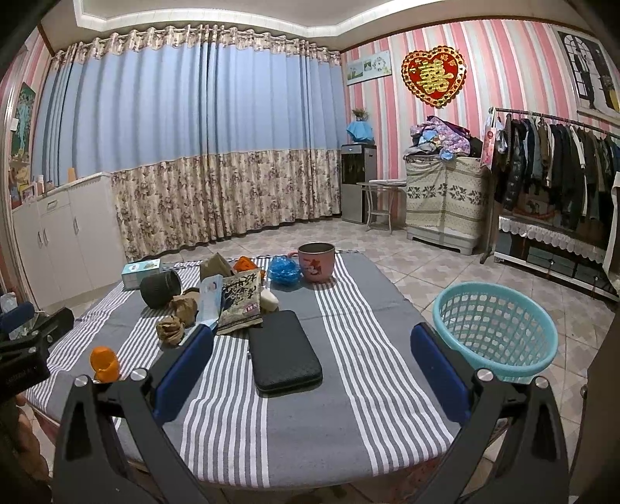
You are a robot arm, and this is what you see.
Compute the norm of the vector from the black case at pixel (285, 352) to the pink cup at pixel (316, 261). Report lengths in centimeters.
About 22.4 cm.
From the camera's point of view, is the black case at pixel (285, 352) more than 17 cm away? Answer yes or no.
yes
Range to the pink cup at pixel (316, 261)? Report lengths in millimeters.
About 476 mm.
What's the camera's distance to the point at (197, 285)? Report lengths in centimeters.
Somewhere near 50.0 cm.
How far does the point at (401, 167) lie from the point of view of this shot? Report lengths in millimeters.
It's about 2633 mm away.
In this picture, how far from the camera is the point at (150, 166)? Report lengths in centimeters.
The camera is 183.1 cm from the point at (150, 166).
